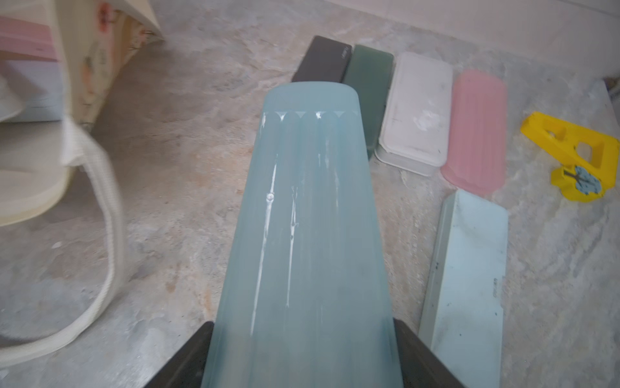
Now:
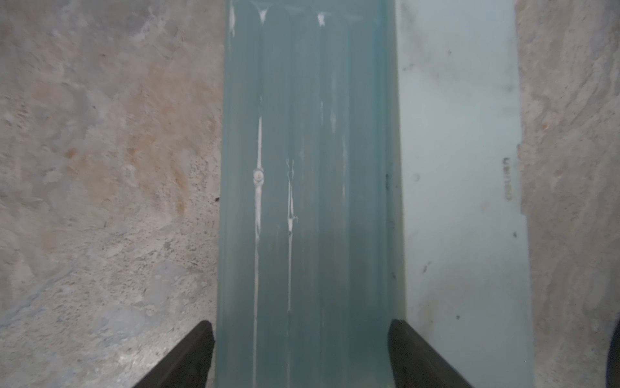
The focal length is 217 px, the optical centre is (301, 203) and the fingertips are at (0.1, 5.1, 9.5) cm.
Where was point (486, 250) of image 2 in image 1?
[479, 313]
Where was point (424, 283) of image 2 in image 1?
[446, 310]
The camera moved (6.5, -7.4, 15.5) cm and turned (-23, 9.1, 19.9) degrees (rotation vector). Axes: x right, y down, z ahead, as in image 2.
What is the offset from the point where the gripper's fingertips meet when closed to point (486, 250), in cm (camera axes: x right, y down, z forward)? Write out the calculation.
Match in image 1: (479, 313)
Lens distortion: small, but non-square pixels can throw off triangulation
Estimated depth ≈ 10.4 cm
Right of the camera ≈ 8.9 cm
Down from the camera ≈ 2.1 cm
Offset = (right, down, depth) − fingertips = (8.9, 2.1, 10.4) − (0.1, 5.1, 9.5) = (8.8, -3.0, 0.9) cm
Would closing now pinch that exact spot? no
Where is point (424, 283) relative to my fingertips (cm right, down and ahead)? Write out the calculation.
Match in image 1: (446, 310)
Lens distortion: small, but non-square pixels can throw off triangulation
Estimated depth ≈ 10.0 cm
Right of the camera ≈ 5.7 cm
Down from the camera ≈ 3.4 cm
Offset = (right, down, depth) − fingertips = (5.7, 3.4, 10.0) − (0.1, 5.1, 9.5) = (5.6, -1.7, 0.5) cm
Would closing now pinch that exact spot? no
